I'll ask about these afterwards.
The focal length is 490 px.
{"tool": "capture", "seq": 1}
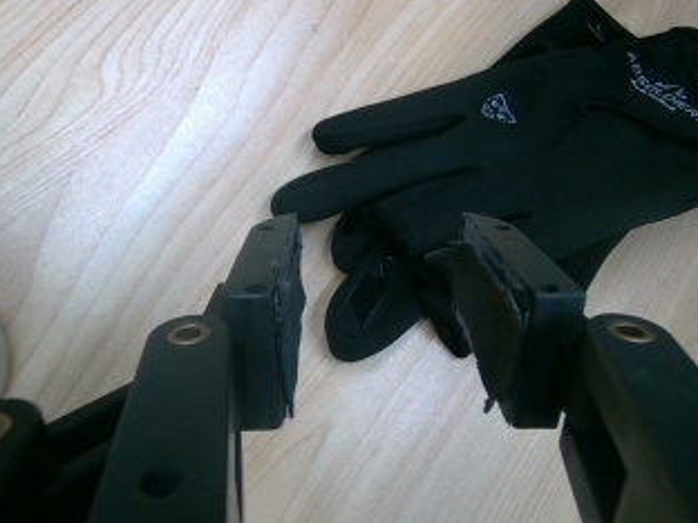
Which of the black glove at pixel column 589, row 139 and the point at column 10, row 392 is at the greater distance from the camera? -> the black glove at pixel column 589, row 139
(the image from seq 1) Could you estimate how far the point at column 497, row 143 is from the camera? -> approx. 20 centimetres
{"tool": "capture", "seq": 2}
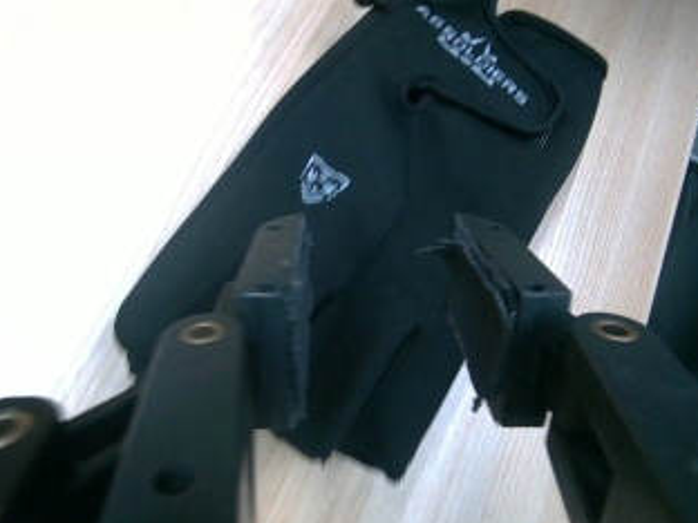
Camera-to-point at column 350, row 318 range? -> approx. 16 centimetres
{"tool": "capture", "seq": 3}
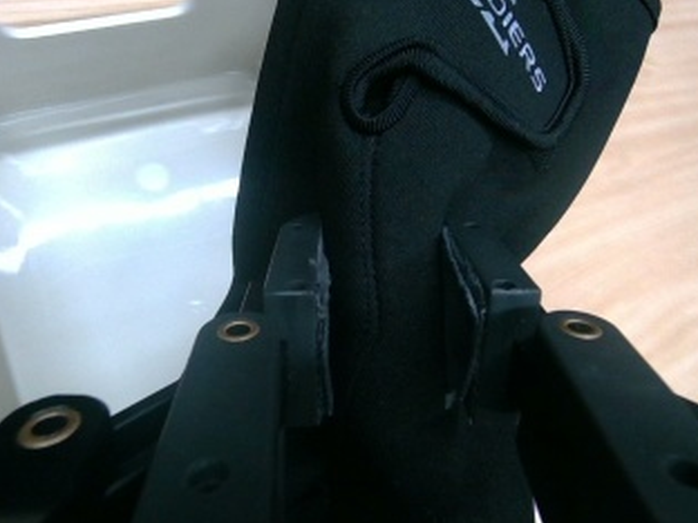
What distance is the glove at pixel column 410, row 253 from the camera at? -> approx. 9 centimetres
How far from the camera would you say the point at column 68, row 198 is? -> approx. 25 centimetres
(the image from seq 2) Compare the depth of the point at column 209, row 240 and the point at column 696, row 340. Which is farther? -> the point at column 696, row 340
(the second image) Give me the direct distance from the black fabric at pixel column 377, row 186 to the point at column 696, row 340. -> approx. 16 centimetres
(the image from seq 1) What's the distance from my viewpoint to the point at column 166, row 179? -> approx. 19 centimetres
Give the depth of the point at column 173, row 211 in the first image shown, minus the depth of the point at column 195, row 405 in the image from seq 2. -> 13 centimetres
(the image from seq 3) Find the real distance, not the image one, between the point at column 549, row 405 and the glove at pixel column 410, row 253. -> approx. 4 centimetres
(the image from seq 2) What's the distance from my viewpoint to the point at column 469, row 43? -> approx. 18 centimetres
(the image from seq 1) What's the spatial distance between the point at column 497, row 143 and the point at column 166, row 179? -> approx. 13 centimetres
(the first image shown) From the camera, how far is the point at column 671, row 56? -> approx. 23 centimetres
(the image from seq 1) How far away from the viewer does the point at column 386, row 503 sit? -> approx. 18 centimetres
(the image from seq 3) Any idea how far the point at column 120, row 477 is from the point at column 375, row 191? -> approx. 6 centimetres
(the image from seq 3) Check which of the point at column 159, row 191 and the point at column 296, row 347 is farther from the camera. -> the point at column 159, row 191
